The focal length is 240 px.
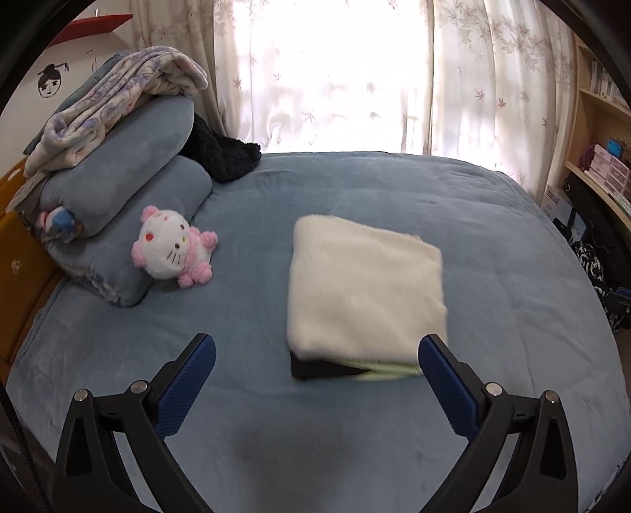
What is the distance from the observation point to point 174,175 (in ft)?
2.141

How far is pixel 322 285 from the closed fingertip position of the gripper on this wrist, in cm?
27.1

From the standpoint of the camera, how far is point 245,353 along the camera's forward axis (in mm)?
438

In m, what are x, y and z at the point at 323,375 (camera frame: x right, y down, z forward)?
(0.017, 0.186, 0.390)

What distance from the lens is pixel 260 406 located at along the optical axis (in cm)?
36.3

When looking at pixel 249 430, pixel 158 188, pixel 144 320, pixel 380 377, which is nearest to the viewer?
pixel 249 430

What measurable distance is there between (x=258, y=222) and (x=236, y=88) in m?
0.796

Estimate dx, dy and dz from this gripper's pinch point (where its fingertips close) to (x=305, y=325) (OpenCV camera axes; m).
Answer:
(-0.012, 0.055, 0.237)

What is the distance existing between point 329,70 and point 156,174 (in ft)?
2.875

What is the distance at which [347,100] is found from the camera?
0.965 m

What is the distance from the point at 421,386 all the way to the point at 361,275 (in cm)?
23.6

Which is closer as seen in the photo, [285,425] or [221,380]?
[285,425]

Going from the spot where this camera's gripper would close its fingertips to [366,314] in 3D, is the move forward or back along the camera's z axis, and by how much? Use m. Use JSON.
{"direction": "forward", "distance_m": 0.254}

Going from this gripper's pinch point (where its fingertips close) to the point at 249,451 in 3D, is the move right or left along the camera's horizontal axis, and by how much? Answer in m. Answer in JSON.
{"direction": "left", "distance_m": 0.104}

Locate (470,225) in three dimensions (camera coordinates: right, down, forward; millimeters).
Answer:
(497, -132, 648)

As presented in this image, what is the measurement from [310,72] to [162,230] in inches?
38.09

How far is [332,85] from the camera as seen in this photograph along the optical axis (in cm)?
91.2

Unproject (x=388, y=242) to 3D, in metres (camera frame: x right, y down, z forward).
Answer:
(0.163, -0.055, 0.511)

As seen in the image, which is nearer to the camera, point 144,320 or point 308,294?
point 308,294

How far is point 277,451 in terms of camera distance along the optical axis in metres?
0.305

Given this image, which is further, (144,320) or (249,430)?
(144,320)

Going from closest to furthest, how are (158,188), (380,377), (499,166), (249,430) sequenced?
(249,430), (380,377), (158,188), (499,166)

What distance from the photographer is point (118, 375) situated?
0.379m

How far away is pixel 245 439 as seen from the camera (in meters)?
0.318

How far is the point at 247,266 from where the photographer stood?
1.945ft

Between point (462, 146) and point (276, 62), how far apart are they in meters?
1.016

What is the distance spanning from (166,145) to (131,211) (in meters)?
0.236
